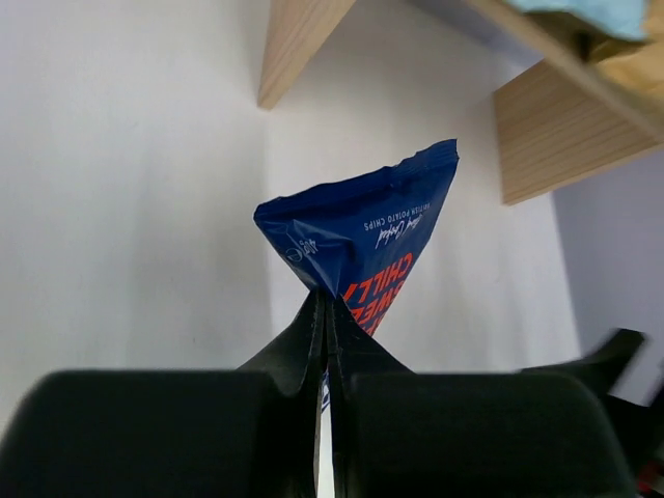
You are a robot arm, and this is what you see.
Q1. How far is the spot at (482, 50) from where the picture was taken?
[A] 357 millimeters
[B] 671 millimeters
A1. [B] 671 millimeters

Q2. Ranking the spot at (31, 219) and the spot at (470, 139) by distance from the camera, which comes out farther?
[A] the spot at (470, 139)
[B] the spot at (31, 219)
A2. [A] the spot at (470, 139)

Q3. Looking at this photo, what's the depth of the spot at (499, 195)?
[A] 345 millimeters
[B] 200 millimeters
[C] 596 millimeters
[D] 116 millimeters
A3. [C] 596 millimeters

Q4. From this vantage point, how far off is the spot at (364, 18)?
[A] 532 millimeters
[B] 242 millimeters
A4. [A] 532 millimeters

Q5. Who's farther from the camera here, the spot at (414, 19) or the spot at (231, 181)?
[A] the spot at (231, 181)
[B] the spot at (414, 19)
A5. [B] the spot at (414, 19)

